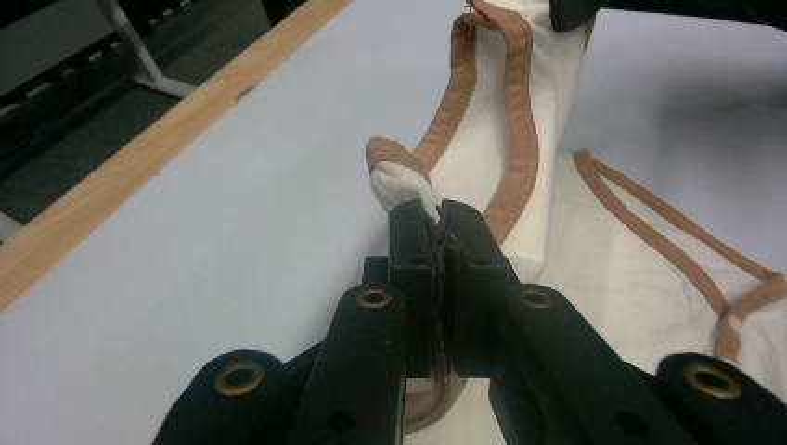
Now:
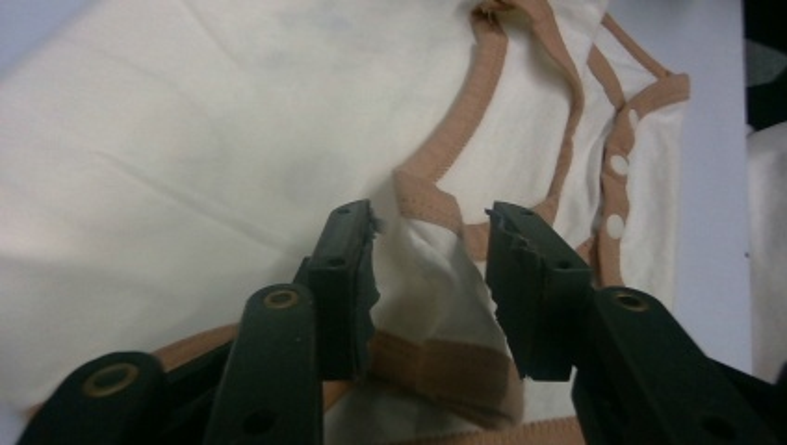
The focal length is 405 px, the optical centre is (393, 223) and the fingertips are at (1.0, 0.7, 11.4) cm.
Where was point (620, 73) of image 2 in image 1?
[717, 278]
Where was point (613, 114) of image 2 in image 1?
[717, 320]
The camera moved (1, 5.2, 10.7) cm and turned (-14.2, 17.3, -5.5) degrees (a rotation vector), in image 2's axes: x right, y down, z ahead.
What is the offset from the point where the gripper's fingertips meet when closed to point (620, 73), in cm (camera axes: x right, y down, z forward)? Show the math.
Same point in image 1: (717, 278)
Lens distortion: small
Without the rotation = (717, 278) rotated by (14.2, -17.3, 5.5) degrees = (548, 196)
Disparity in y = 196 - 73 = 123 px
Pixels from centre = 196 - 223 = -27 px
Depth = (focal length * move down - pixels from centre * move ahead) / disparity = (405 * 5.2 - (-27) * 10.7) / 123 = (2106 - (-288.9)) / 123 = 2394.9 / 123 = 19.5 cm
Right of the camera ~ 11.1 cm
Down from the camera ~ -7.3 cm
From the fingertips = (right, down, depth) - fingertips = (11.1, -7.3, 19.5) - (1.0, 0.7, 11.4) = (10.1, -8.0, 8.1) cm
If I closed now, would that point be between the fingertips? no
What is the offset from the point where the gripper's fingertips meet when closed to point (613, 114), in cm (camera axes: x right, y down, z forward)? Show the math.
Same point in image 1: (717, 320)
Lens distortion: small
Without the rotation = (717, 320) rotated by (14.2, -17.3, 5.5) degrees = (541, 230)
Disparity in y = 230 - 114 = 116 px
Pixels from centre = 230 - 223 = 7 px
Depth = (focal length * move down - pixels from centre * move ahead) / disparity = (405 * 5.2 - 7 * 10.7) / 116 = (2106 - 74.9) / 116 = 2031.1 / 116 = 17.5 cm
Right of the camera ~ 9.6 cm
Down from the camera ~ -4.8 cm
From the fingertips = (right, down, depth) - fingertips = (9.6, -4.8, 17.5) - (1.0, 0.7, 11.4) = (8.6, -5.5, 6.1) cm
If I closed now, would that point be between the fingertips? no
